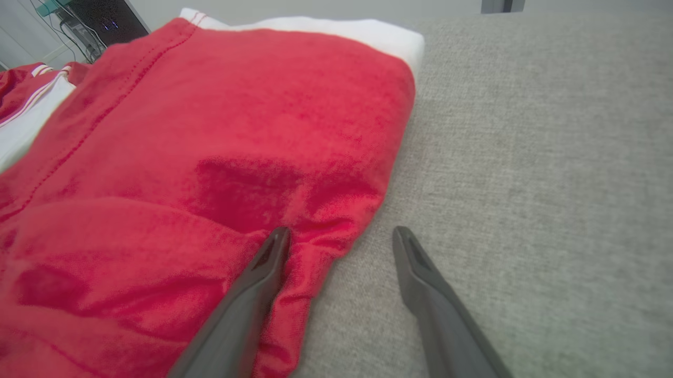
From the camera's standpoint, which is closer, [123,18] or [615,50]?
[615,50]

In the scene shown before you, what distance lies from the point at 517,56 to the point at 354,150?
0.336 ft

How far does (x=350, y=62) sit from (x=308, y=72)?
0.017 m

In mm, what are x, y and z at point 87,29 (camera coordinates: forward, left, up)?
(1395, 1413, 1042)

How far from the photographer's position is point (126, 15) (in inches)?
61.50

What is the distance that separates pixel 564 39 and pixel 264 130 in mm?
149

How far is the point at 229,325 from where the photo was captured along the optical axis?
0.063 meters

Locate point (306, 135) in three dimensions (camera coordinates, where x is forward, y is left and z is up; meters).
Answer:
(0.091, 0.010, 0.027)

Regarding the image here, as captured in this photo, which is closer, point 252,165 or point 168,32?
point 252,165

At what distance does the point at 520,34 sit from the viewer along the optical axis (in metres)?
0.130

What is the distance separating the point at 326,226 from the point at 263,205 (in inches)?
0.97

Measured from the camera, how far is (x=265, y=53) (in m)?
0.104

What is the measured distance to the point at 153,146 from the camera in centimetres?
9.4

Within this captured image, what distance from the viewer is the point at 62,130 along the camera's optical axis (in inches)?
4.38

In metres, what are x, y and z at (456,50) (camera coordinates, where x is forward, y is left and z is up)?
(0.139, -0.066, 0.088)

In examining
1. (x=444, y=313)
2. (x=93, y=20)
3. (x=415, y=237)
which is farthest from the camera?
(x=93, y=20)

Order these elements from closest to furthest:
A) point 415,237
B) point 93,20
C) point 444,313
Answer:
point 444,313
point 415,237
point 93,20

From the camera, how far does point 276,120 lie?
93 mm

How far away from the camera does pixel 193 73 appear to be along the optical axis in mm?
108

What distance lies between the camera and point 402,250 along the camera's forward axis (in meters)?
0.089

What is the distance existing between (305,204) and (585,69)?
131mm

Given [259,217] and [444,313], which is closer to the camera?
[444,313]
